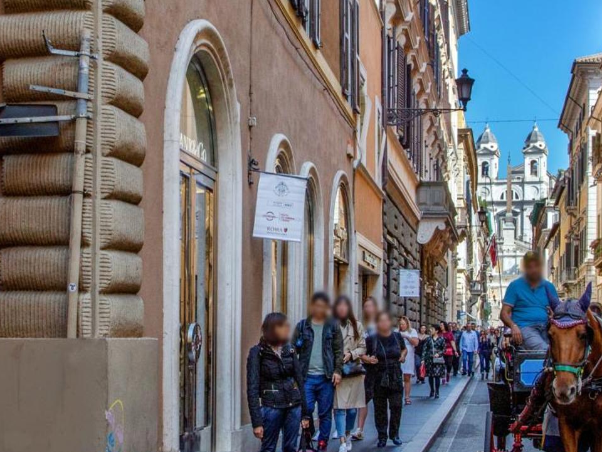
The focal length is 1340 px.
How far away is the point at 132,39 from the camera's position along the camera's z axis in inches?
363

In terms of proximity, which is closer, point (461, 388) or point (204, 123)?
point (204, 123)

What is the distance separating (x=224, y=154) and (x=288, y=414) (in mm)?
3716

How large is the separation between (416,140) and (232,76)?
27149 millimetres

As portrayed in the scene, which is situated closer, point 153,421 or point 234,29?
point 153,421

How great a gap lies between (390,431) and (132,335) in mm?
7486

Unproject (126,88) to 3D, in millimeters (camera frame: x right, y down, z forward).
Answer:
(-1188, -933, 9069)

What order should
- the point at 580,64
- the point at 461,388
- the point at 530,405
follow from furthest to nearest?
the point at 580,64
the point at 461,388
the point at 530,405

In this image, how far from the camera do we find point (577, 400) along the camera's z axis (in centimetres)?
970

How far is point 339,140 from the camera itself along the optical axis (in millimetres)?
22405

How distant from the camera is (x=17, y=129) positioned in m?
8.59

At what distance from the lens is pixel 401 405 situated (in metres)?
15.9

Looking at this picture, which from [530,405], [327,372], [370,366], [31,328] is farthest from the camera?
[370,366]

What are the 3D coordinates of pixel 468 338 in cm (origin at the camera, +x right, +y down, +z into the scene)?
(505, 338, 4123)

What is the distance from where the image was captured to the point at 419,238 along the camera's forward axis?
136ft

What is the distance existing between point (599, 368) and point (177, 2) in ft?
14.3

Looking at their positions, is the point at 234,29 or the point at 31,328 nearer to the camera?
the point at 31,328

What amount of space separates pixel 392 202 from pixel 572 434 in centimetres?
2333

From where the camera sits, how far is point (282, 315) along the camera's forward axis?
10.2 meters

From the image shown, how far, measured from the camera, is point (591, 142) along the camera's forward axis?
71286mm

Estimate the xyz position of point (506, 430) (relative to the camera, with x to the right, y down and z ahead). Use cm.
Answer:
(171, 172, 1146)

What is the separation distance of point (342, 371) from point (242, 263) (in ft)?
5.22

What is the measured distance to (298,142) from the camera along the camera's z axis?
17.6 m
